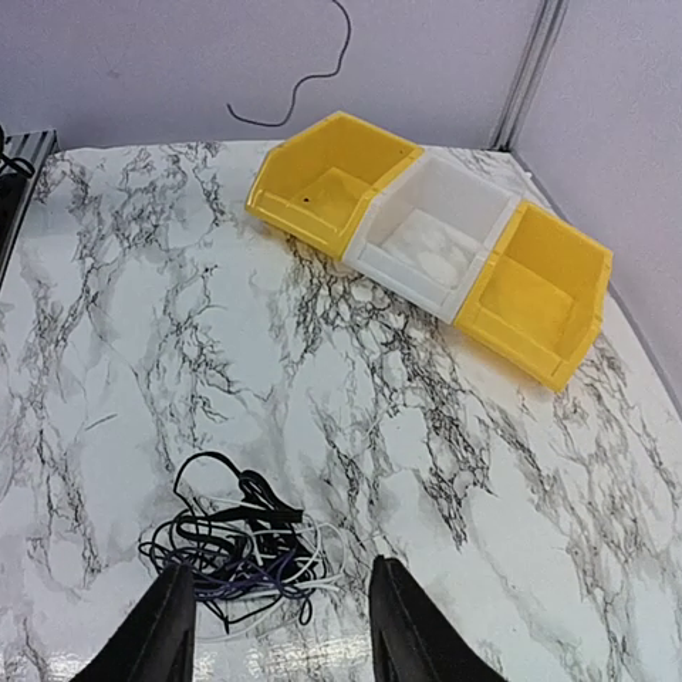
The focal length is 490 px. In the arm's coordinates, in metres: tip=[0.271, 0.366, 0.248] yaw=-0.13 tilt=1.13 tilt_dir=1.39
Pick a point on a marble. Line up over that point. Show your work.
Marble: pixel (166, 327)
Spot straight below the gripper: (245, 641)
Error right in the image ≈ -0.077 m
Error up in the image ≈ 0.257 m
Image right, in the arm's axes = (cos(yaw), sin(yaw)) = (cos(-0.13), sin(-0.13)) = (0.992, -0.130)
Image up, in the arm's axes = (-sin(yaw), cos(yaw)) = (0.130, 0.992)
Move = error right · image right + error up · image up = -0.077 · (0.992, -0.130) + 0.257 · (0.130, 0.992) = (-0.043, 0.265) m
New position = tip + move = (0.271, 0.366) + (-0.043, 0.265) = (0.228, 0.631) m
Length of the move = √((-0.043)² + 0.265²) = 0.268 m
Lined up already (within 0.02 m)? 0.268 ≥ 0.02, so no
